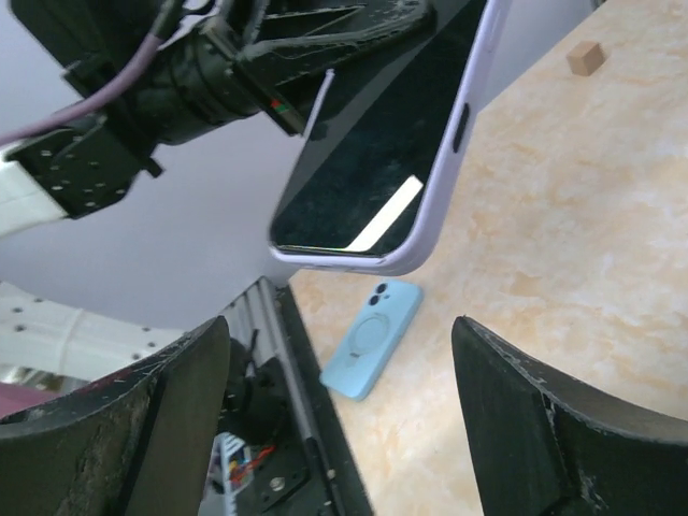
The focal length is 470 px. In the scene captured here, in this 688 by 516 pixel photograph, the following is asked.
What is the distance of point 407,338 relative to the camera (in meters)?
0.521

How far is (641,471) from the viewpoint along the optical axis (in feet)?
0.174

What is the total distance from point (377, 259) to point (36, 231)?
27.20 inches

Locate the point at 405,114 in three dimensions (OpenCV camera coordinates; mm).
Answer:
(22, -52, 168)

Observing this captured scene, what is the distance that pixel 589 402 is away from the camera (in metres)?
0.081

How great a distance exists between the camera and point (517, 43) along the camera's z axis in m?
0.749

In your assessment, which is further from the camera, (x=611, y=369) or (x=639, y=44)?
(x=639, y=44)

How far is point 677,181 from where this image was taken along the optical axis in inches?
16.91

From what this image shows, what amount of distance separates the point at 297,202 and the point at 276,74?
0.071 meters

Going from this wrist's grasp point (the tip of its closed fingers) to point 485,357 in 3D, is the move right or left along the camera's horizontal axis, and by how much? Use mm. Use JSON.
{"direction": "right", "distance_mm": 36}

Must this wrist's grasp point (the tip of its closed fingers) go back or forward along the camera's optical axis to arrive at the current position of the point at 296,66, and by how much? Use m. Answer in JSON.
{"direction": "forward", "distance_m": 0.059}

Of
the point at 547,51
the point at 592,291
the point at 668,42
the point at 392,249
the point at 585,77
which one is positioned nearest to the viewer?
the point at 392,249

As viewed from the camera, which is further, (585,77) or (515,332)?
(585,77)

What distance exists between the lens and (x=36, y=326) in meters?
0.421

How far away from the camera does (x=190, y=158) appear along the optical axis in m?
0.684

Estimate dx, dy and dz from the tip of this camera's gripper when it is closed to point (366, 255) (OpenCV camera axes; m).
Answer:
(0.008, -0.022, 0.002)

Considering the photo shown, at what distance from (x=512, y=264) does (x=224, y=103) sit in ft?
1.140

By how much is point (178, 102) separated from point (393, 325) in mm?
343

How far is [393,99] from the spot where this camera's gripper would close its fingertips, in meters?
0.087

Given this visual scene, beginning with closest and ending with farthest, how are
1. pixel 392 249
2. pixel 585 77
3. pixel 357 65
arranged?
pixel 392 249, pixel 357 65, pixel 585 77

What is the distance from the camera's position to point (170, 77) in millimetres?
270

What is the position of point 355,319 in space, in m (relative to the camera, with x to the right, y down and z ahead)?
(0.014, 0.077, 0.579)

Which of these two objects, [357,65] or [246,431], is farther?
[246,431]

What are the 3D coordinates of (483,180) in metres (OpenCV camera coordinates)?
(0.184, -0.103, 0.611)

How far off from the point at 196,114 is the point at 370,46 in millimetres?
134

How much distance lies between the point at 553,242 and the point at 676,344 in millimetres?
160

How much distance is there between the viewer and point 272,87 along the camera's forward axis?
0.221 m
